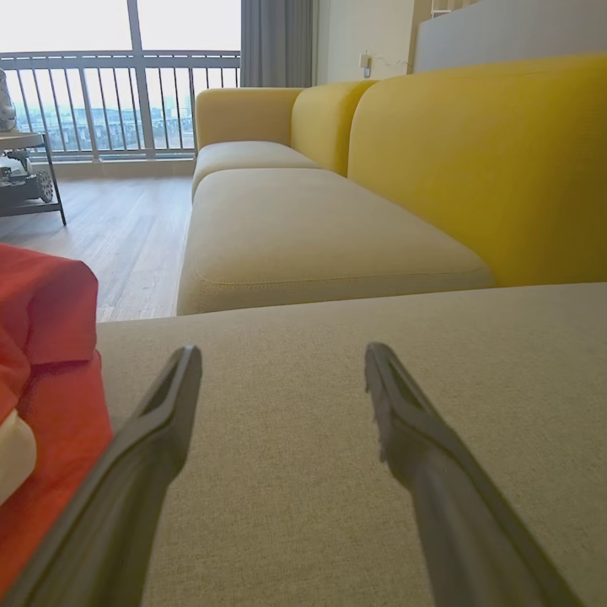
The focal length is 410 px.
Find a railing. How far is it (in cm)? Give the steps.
Location: (79, 91)
Endpoints: (119, 51), (120, 156)
Size in pixels = √((120 − 119)² + (156 − 51)²) = 105 px
Actual size ≈ 73.2 cm
Distance from the camera = focal length × actual size ÷ size in pixels = 410 × 73.2 ÷ 105 = 285.8 cm
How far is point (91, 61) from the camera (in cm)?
291.5
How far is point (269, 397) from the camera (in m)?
0.33
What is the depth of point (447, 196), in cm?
90.4
